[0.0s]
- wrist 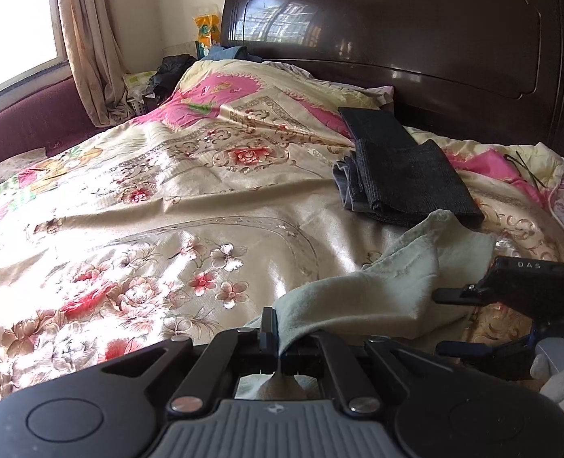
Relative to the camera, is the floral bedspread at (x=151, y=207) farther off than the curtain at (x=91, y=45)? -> No
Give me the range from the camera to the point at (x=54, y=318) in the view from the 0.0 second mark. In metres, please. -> 0.321 meters
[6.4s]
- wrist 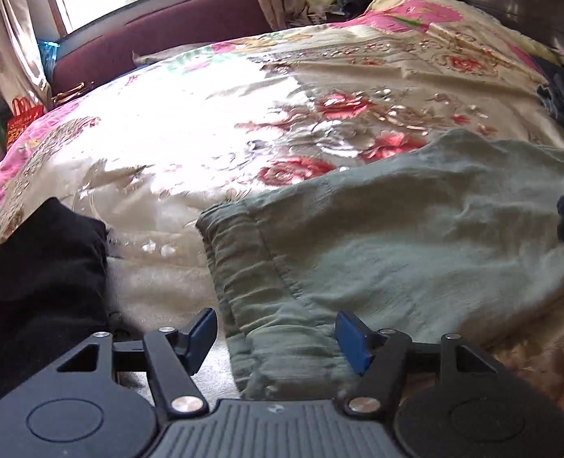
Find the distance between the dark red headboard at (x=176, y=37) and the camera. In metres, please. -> 1.689 meters
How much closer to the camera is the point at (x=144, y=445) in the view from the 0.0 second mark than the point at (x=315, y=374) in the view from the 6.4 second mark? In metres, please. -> 0.092 meters
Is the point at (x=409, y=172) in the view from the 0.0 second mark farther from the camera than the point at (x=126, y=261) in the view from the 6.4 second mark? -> Yes
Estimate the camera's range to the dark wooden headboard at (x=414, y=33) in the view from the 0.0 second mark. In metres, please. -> 0.705 meters
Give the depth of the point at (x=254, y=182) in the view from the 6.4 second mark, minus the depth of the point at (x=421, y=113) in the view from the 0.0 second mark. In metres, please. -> -0.505 meters
